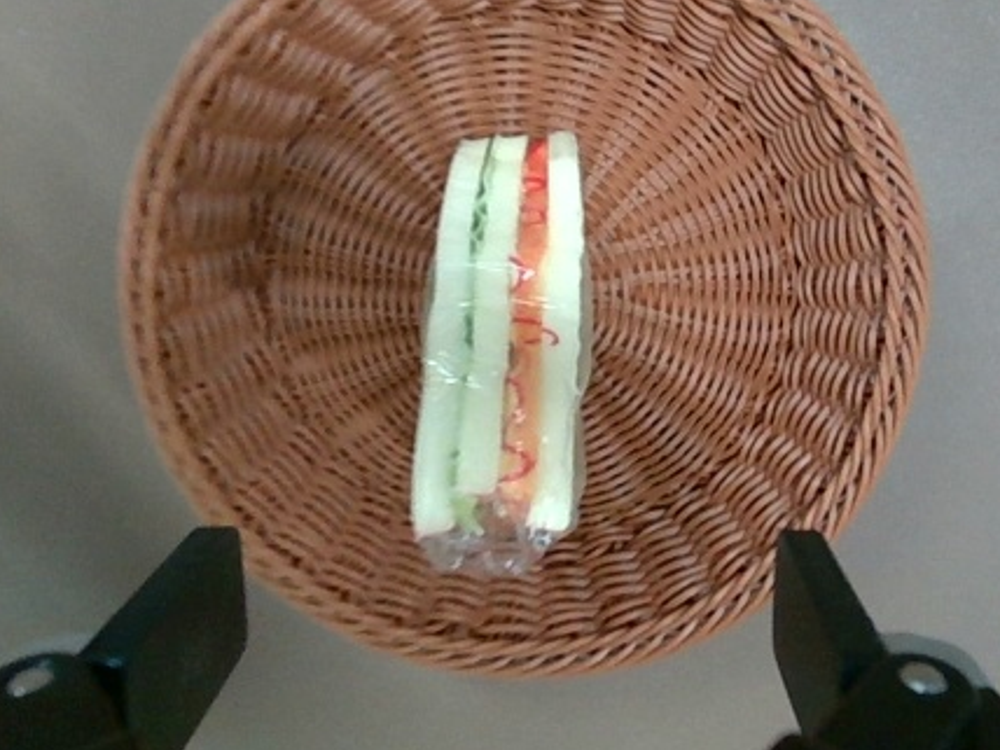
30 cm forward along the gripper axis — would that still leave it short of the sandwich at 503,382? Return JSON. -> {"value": false}
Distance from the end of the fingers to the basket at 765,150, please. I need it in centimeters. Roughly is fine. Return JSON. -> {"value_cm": 24}
